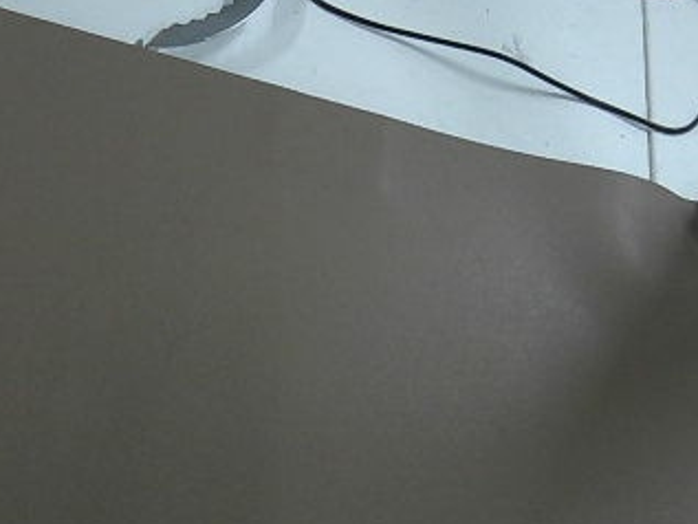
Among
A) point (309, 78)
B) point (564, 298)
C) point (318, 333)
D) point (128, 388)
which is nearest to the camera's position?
point (128, 388)

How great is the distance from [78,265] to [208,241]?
4.0 centimetres

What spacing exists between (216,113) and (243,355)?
92mm

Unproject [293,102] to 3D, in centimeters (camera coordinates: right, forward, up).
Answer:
(-1.9, 36.3, 5.6)

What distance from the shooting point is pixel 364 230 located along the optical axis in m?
0.342

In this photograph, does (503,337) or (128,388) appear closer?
(128,388)

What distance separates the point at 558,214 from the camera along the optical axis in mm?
368

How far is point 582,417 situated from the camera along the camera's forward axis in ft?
1.069

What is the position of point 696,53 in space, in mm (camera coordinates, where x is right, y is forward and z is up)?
(209, 611, 125)

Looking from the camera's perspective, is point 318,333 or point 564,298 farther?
point 564,298

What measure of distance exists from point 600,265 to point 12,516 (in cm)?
21.0

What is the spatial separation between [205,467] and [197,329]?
0.044 m

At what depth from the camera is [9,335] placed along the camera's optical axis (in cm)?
29.1

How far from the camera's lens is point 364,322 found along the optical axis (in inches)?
12.72

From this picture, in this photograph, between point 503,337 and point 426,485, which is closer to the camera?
point 426,485

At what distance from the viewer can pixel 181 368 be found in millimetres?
299

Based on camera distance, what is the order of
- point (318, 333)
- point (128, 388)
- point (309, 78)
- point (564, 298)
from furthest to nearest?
1. point (309, 78)
2. point (564, 298)
3. point (318, 333)
4. point (128, 388)

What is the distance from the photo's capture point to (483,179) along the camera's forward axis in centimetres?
36.8

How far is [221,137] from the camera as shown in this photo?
1.139 feet

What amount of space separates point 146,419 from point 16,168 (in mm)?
92

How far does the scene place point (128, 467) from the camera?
0.918 ft

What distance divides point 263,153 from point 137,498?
0.127m

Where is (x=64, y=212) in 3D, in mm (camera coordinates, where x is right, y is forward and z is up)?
(-86, 316, 15)
